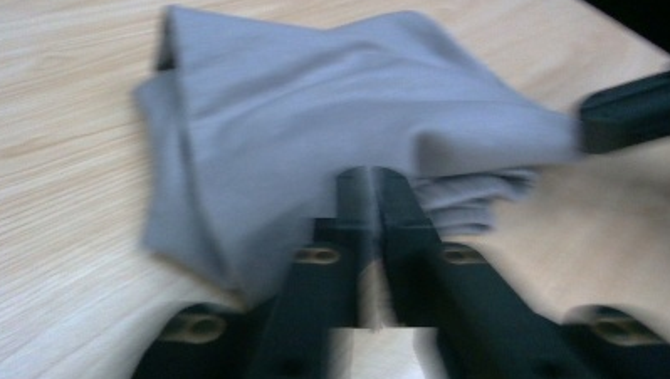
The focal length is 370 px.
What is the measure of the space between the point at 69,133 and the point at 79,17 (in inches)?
4.00

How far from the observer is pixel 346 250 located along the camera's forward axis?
78 millimetres

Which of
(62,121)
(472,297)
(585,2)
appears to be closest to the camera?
(472,297)

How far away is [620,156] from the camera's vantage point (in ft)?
0.862

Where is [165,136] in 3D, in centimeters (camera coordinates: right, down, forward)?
(-8.1, -2.5, 17.3)

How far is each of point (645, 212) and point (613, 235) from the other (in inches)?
1.55

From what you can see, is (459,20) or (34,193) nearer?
(34,193)

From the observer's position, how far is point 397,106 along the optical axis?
162 mm

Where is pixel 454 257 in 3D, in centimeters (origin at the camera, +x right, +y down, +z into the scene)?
(2.4, 1.4, 7.3)

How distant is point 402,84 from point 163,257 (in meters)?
0.137

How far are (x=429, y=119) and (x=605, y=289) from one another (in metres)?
0.144

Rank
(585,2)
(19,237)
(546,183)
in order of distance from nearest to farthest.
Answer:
(19,237) < (546,183) < (585,2)

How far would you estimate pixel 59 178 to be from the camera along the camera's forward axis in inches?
6.83

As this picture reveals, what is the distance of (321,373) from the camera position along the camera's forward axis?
0.048m

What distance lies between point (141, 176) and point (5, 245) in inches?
2.34

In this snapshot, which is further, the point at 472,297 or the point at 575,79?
the point at 575,79

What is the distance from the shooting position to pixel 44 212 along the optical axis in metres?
0.163

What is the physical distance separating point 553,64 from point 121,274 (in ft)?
1.176

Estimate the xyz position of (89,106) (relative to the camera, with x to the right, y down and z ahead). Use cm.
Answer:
(-13.6, -4.6, 20.0)

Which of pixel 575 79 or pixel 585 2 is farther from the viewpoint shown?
pixel 585 2

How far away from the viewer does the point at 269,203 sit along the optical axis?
12.1cm

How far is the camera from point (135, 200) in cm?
17.5

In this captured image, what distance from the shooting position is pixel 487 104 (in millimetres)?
167
